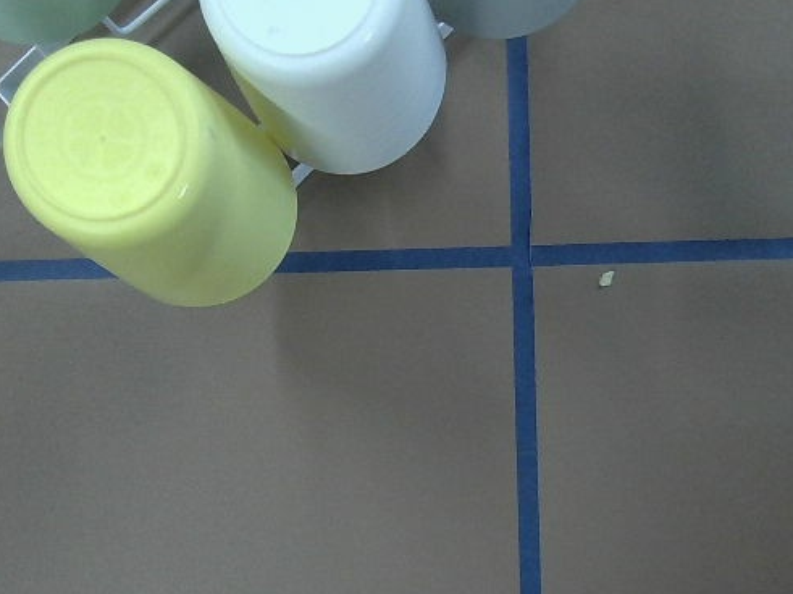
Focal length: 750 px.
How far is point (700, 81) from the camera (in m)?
0.349
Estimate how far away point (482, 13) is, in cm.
26.6
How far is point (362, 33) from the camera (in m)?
0.200
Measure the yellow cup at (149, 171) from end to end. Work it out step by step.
Physical size ~ 9.5 cm
Endpoints: (22, 83), (278, 261)
Apparent size = sqrt((278 - 22)**2 + (261 - 83)**2) = 312 px
